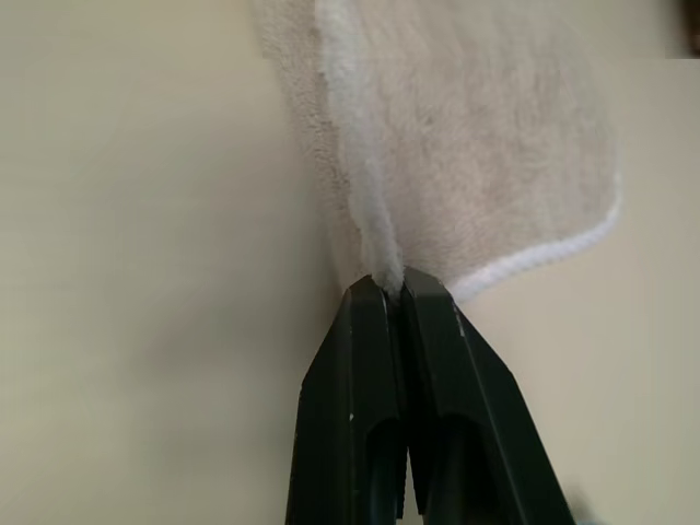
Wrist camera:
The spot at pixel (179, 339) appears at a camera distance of 10.5 centimetres.
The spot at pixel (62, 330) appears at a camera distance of 9.4 centimetres.
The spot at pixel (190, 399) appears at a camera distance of 10.3 centimetres.
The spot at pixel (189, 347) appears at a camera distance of 10.6 centimetres.
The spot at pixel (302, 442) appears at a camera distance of 5.7 centimetres.
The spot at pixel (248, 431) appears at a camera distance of 10.8 centimetres.
